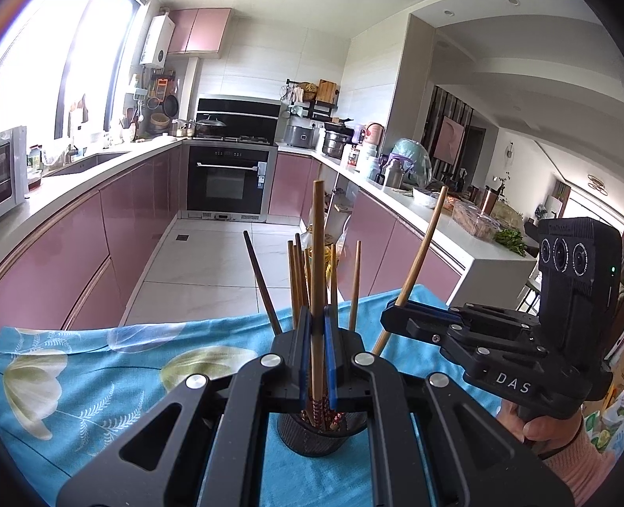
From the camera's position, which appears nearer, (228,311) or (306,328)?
(306,328)

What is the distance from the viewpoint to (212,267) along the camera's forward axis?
1661mm

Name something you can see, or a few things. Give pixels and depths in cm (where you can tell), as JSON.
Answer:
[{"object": "blue floral cloth", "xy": [96, 375]}, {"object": "mesh holder", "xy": [319, 438]}, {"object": "upright chopstick", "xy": [317, 249], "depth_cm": 11.3}]

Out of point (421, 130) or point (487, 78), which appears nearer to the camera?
point (487, 78)

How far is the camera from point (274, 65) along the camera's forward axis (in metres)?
2.083

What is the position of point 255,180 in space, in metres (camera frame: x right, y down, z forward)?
(-0.540, -0.694, 2.210)

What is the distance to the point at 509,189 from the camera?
10.973 ft

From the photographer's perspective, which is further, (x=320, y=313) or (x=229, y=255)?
(x=229, y=255)

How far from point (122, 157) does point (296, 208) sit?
1.766 m

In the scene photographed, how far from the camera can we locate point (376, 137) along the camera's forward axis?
1.571 m

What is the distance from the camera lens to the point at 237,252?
1895 millimetres

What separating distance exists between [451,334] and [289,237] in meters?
2.197

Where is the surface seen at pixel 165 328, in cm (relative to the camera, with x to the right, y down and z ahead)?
(-21.1, 10.8, 29.2)

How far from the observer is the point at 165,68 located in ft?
5.507

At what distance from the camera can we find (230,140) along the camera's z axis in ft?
6.530

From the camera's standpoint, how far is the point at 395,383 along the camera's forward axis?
0.217 ft

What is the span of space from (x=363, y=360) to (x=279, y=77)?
2924 millimetres

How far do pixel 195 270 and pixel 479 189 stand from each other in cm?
302.5
